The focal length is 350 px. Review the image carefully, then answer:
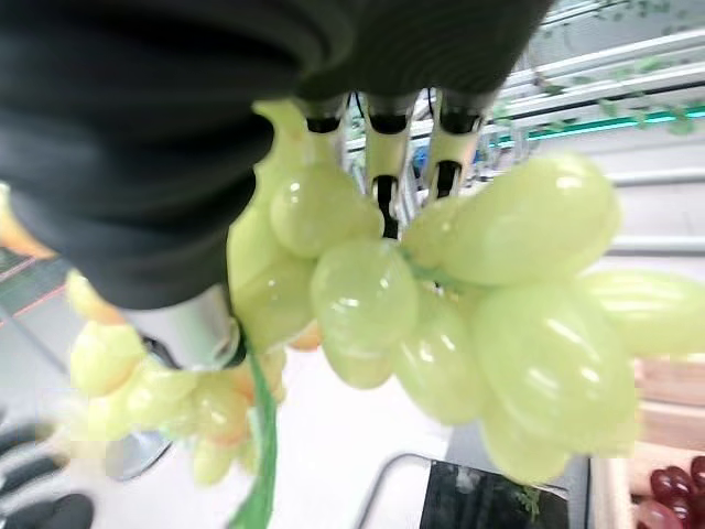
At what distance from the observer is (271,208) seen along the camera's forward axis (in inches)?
4.65

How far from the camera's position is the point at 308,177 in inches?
4.54

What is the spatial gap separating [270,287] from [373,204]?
0.161 ft

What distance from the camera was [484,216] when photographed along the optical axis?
0.094 m

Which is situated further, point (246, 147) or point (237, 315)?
point (237, 315)

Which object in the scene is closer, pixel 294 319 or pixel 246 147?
pixel 246 147

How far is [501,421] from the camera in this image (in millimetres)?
99

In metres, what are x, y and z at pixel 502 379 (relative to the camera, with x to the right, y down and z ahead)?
(0.042, 0.025, 0.090)

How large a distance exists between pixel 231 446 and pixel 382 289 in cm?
9.1

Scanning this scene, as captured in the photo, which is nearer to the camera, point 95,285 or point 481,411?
point 95,285

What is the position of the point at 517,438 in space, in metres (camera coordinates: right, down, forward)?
(0.049, 0.043, 0.097)

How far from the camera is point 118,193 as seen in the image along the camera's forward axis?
4.7cm

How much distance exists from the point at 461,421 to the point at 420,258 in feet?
0.170

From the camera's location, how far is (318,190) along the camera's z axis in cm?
11.4

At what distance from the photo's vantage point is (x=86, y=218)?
0.166 ft

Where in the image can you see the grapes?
[436, 301]

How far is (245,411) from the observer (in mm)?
131

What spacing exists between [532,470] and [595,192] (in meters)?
0.078
